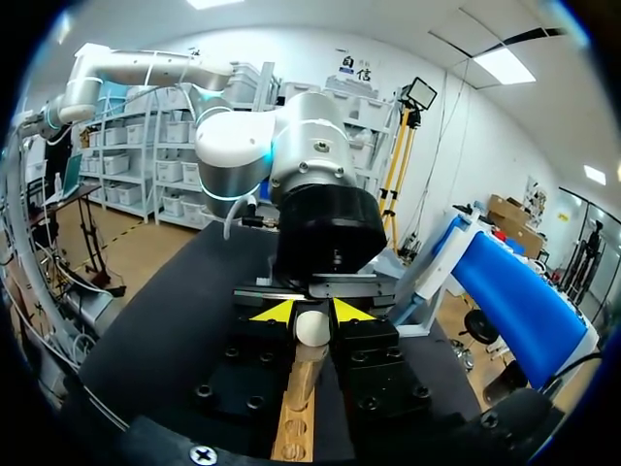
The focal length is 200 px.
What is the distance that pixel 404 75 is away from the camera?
1.767 m

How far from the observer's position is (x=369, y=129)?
4.733 feet

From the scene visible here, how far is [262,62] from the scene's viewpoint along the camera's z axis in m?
1.742

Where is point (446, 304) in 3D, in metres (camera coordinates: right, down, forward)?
(1.327, 0.777, 1.640)

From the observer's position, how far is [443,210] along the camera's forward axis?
2379 millimetres

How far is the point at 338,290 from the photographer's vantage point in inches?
5.92

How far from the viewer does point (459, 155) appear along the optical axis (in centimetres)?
210.9

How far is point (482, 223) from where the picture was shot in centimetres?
156.7

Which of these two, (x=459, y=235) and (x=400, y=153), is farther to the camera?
(x=400, y=153)

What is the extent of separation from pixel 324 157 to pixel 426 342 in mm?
419

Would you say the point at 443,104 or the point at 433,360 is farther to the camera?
the point at 443,104

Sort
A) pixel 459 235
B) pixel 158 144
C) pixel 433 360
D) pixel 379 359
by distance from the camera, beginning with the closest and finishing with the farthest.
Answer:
pixel 379 359, pixel 459 235, pixel 433 360, pixel 158 144

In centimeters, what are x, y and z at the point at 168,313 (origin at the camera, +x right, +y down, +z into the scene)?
(-27.8, 16.4, 29.0)

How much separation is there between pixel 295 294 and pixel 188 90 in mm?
588

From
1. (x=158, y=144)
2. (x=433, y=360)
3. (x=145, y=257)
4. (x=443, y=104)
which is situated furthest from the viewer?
(x=443, y=104)

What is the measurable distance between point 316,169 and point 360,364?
6.24 inches

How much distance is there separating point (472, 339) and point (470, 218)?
1.815 metres

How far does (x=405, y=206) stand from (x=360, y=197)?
8.233ft

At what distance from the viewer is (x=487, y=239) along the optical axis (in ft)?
0.613

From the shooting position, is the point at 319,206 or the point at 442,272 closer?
the point at 319,206

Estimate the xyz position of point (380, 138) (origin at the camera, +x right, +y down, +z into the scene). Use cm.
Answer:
(68.7, -92.3, 191.5)

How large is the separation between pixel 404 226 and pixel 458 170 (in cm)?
112.4

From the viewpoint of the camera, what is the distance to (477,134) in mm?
1971
